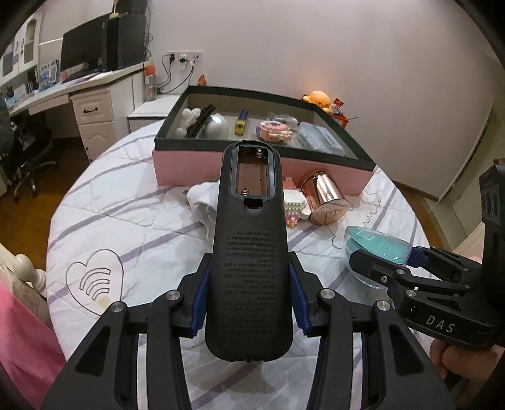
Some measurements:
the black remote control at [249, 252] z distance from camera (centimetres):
10
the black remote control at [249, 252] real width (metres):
0.04
